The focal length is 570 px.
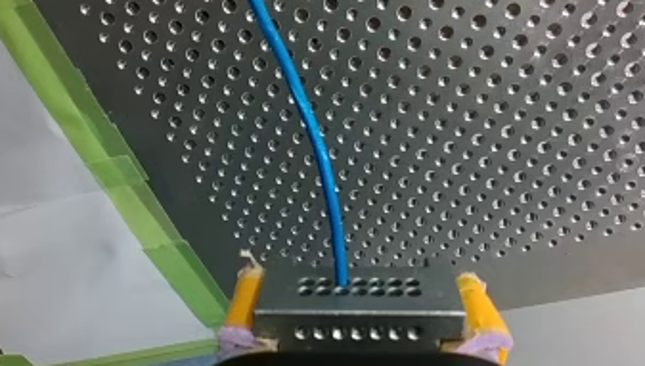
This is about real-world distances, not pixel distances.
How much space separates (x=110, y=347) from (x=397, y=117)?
416 mm

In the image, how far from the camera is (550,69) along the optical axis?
35.7 cm

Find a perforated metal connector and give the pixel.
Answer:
[356,307]

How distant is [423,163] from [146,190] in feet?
0.723

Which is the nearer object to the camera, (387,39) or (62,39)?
(387,39)

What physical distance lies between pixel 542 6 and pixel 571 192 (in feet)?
0.463

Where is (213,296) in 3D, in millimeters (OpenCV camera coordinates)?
(-101, 104, 535)

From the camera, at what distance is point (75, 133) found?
0.443 metres

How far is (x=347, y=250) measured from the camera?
478 millimetres

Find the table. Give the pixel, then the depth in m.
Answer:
(567, 104), 0.369 m

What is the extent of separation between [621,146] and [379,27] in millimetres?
182

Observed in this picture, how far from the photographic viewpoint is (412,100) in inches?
15.11

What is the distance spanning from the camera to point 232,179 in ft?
1.465

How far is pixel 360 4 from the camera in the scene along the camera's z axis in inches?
13.82

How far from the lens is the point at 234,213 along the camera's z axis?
468 mm

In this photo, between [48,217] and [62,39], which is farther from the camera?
[48,217]

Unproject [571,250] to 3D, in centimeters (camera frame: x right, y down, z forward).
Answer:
(19.5, 5.2, 44.1)

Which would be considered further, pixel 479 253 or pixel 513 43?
pixel 479 253

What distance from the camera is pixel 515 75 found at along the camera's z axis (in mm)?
362
